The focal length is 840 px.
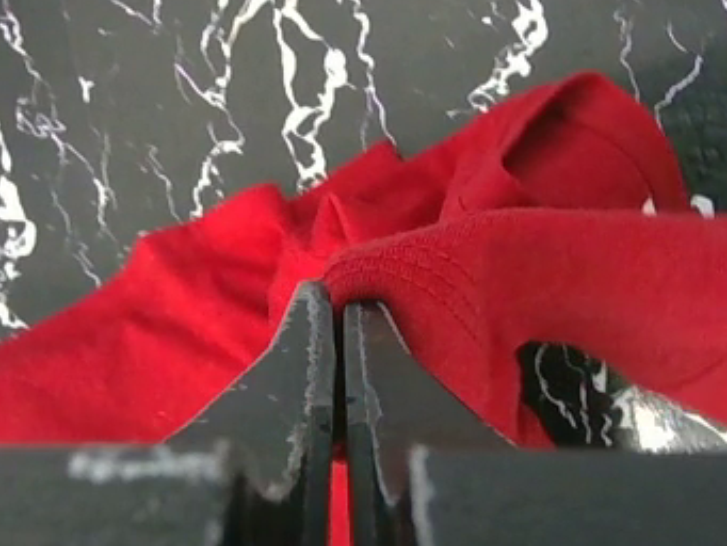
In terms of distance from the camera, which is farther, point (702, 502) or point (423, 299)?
point (423, 299)

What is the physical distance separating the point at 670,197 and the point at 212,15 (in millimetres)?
275

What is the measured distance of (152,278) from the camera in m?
0.437

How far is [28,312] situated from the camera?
1.625ft

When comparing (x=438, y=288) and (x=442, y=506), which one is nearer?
(x=442, y=506)

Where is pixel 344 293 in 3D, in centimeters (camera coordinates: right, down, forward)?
(-0.3, 0.3, 13.7)

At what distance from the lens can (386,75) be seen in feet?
1.450

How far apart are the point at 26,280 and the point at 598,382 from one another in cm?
33.0

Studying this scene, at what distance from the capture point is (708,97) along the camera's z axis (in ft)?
1.296

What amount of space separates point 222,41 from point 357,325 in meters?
0.385

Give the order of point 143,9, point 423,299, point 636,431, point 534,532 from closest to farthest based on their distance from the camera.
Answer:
1. point 534,532
2. point 423,299
3. point 636,431
4. point 143,9

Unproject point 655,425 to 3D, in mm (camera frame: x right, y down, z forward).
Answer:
(134, 69, 393)

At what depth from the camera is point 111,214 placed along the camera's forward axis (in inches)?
19.04

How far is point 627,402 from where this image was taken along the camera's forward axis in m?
0.398

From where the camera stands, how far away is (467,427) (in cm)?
8.7

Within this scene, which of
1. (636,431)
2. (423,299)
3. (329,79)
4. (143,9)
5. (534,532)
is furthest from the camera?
(143,9)

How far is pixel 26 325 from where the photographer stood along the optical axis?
0.495 meters

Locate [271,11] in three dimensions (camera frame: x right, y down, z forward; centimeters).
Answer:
(-5.2, -14.9, 46.4)

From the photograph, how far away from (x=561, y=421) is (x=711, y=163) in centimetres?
14.1

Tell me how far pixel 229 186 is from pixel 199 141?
0.109ft

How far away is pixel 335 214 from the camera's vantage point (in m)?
0.391

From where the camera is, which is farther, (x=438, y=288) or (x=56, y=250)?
(x=56, y=250)

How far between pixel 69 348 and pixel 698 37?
1.188 feet
